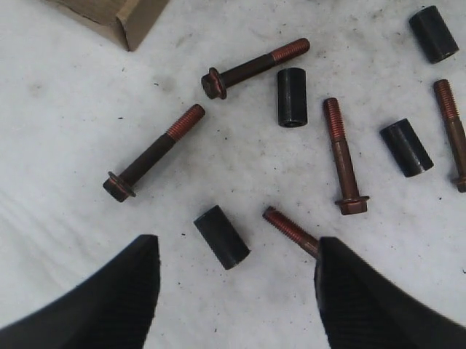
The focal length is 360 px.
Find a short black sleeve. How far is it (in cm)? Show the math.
Position in the image: (221, 236)
Edges: (205, 212), (239, 263)
Apparent size = sqrt((239 - 205)^2 + (263 - 212)^2) = 61 px
Real size: about 3.4 cm
Depth = focal length * real size / apparent size = 360 * 3.4 / 61 = 20.1 cm
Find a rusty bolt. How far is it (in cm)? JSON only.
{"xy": [290, 228], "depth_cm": 21.1}
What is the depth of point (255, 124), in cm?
22.7
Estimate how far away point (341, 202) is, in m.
0.214
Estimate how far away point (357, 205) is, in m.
0.210
